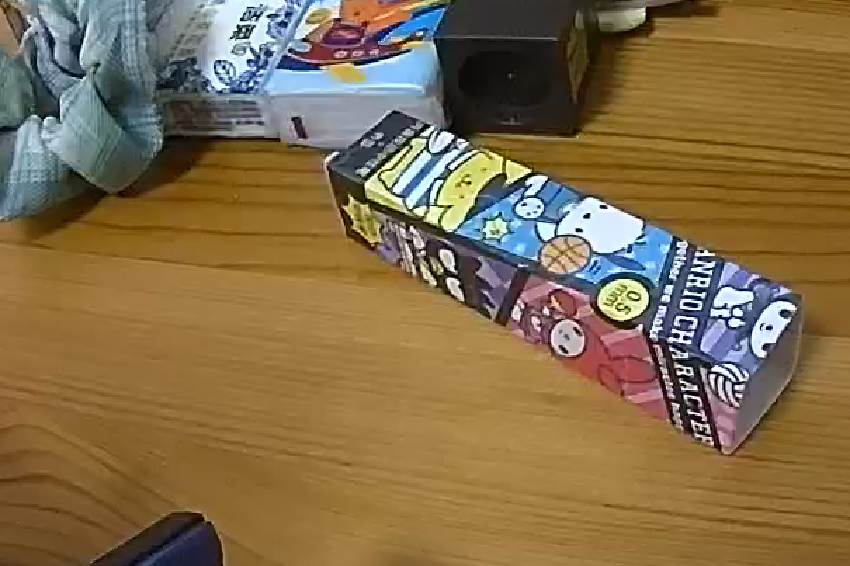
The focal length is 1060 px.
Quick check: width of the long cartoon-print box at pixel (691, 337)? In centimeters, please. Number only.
3
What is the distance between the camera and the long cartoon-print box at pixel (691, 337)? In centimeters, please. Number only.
20
